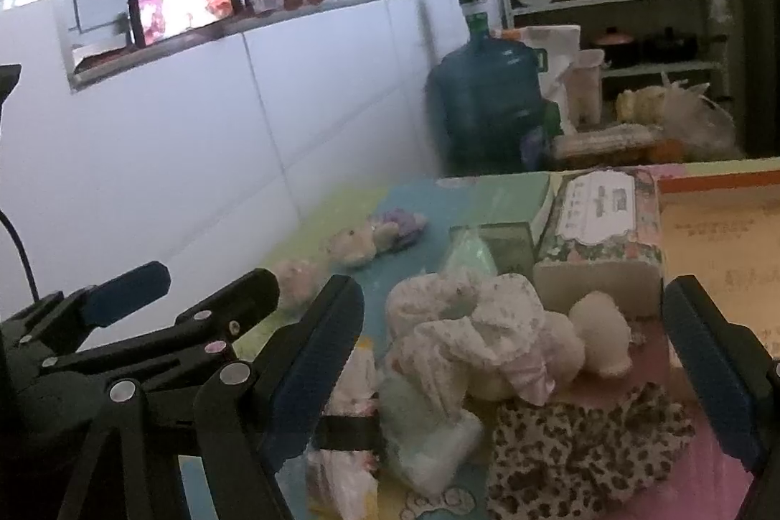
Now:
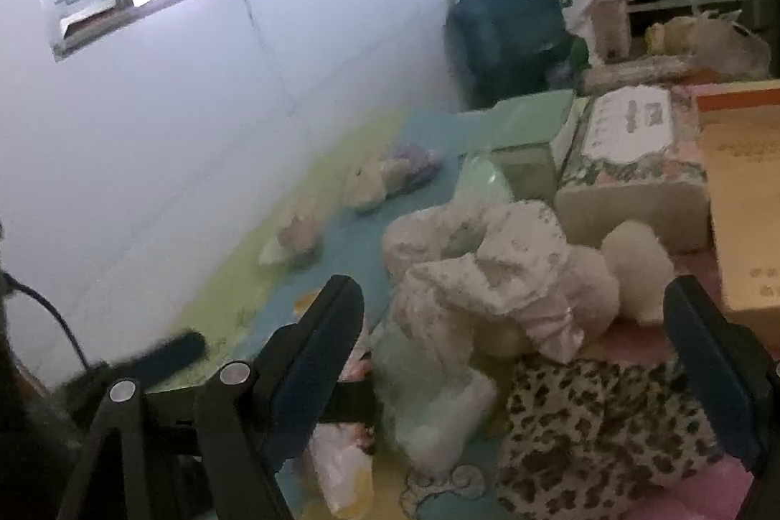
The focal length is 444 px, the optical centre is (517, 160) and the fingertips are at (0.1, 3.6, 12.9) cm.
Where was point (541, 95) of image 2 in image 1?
[520, 176]
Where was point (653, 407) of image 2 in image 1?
[611, 440]
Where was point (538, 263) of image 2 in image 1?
[522, 327]
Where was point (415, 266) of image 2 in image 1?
[421, 325]
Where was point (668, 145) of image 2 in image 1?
[630, 229]
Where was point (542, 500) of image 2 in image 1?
[524, 511]
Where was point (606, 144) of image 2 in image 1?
[577, 226]
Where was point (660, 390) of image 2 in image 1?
[617, 428]
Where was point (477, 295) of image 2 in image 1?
[475, 350]
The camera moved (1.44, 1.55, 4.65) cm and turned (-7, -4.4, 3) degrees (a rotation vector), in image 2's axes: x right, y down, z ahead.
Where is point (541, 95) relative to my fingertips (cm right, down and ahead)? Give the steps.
Match in image 1: (520, 176)
Lens distortion: small
Corrected for the turn = (520, 176) rotated by (7, 4.4, -3) degrees = (554, 121)
Disparity in y = 121 − 95 = 26 px
Pixels from centre = 121 − 160 = -39 px
Depth = (focal length × move down − pixels from centre × move ahead) / disparity = (444 × 1.55 − (-39) × 4.65) / 26 = (688.2 − (-181.35)) / 26 = 869.55 / 26 = 33.4 cm
Right of the camera = (x − centre x) × depth / focal length = (541 − 517) × 33.4 / 444 = 1.8 cm
Down from the camera = (y − centre y) × depth / focal length = (95 − 160) × 33.4 / 444 = -4.9 cm
Offset = (right, down, depth) − fingertips = (1.8, -4.9, 33.4) − (0.1, 3.6, 12.9) = (1.7, -8.5, 20.5) cm
Would the fingertips close on that exact spot? no
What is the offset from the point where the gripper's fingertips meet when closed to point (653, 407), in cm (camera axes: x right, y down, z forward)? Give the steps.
Match in image 1: (611, 440)
Lens distortion: too large to triangulate
Depth by eye ≈ 14.6 cm
Right of the camera ≈ 5.2 cm
Down from the camera ≈ 9.5 cm
Offset = (right, down, depth) − fingertips = (5.2, 9.5, 14.6) − (0.1, 3.6, 12.9) = (5.1, 5.9, 1.7) cm
Would the fingertips close on that exact spot? no
